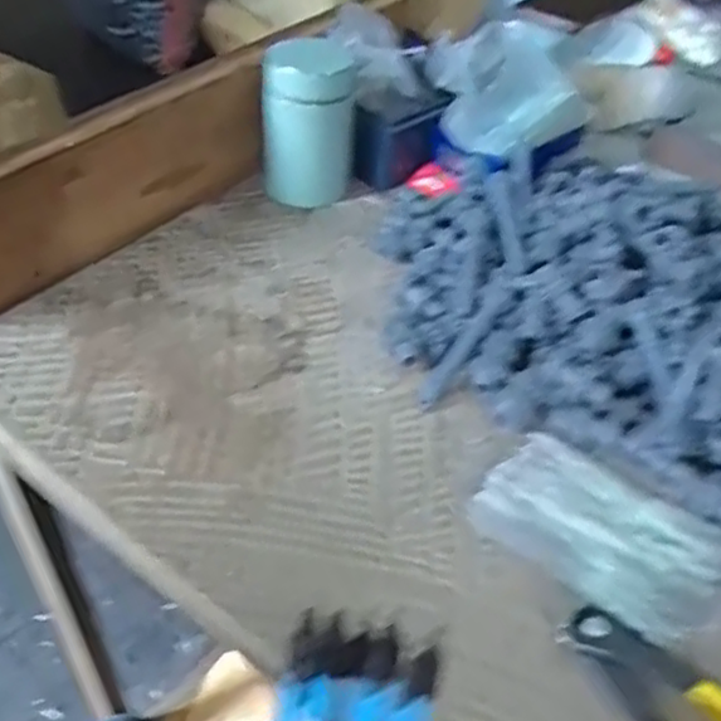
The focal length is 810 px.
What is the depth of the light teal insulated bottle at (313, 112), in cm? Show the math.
Edge pixels: (308, 36), (308, 209)
Real size ≈ 13.5 cm
Size in pixels = 209 - 36 = 173 px
Depth = focal length · real size / size in pixels = 810 · 13.5 / 173 = 63.2 cm
